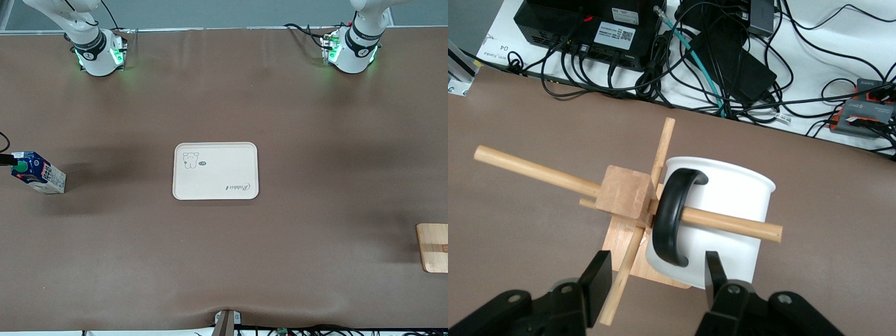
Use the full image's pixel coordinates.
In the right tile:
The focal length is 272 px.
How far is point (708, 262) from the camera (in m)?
0.143
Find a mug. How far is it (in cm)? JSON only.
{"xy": [726, 190], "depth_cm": 19.0}
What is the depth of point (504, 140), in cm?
50.1
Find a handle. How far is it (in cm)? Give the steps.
Pixel: (673, 216)
Endpoints: (666, 261), (688, 168)
Span in pixels = sqrt((688 - 666)^2 + (261 - 168)^2) = 96 px
Real span: about 6.1 cm
Distance = focal length * real span / span in pixels = 272 * 6.1 / 96 = 17.3 cm
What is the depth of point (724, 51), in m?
0.543
